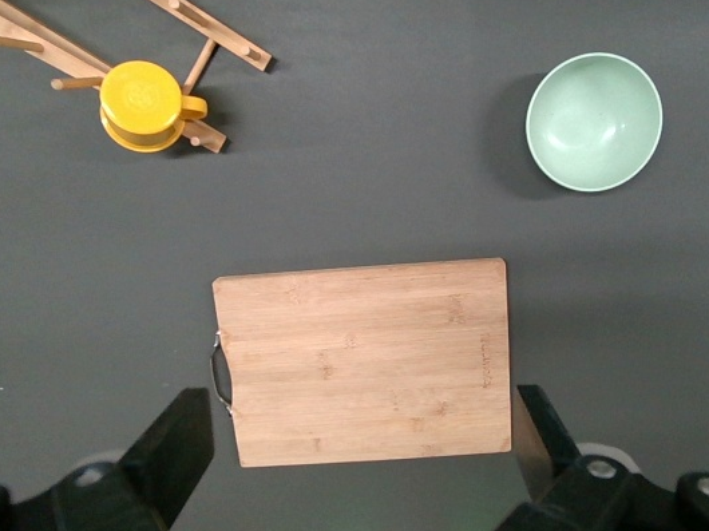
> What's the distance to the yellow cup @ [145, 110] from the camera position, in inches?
18.0 in from the camera.
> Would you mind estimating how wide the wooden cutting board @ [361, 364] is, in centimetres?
Around 32.3 cm, I'd say.
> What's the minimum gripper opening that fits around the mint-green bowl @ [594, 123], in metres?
That'd be about 0.132 m.
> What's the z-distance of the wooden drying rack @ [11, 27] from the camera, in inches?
19.0 in.
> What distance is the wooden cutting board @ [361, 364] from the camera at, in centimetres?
60.1 cm or so.
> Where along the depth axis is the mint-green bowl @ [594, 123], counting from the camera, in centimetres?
55.0 cm, roughly.
